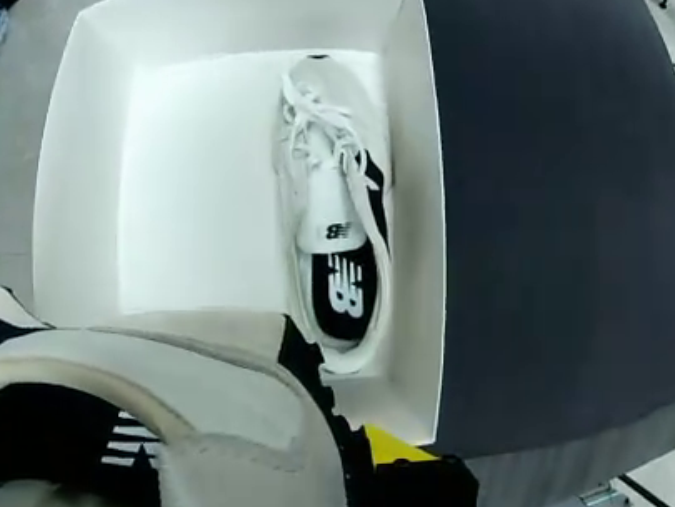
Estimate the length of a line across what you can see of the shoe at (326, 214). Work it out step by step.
Real size ≈ 8.4 cm
Opposite edges: (283, 220), (386, 208)
Apparent size = √((386 − 283)² + (220 − 208)²) = 104 px
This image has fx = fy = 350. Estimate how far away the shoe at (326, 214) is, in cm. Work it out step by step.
Depth = focal length × real size ÷ apparent size = 350 × 8.4 ÷ 104 = 28.3 cm
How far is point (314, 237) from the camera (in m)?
0.269
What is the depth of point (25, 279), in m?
0.301
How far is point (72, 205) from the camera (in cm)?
25.1
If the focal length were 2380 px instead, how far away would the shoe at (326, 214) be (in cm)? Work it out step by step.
Depth = focal length × real size ÷ apparent size = 2380 × 8.4 ÷ 104 = 192.2 cm
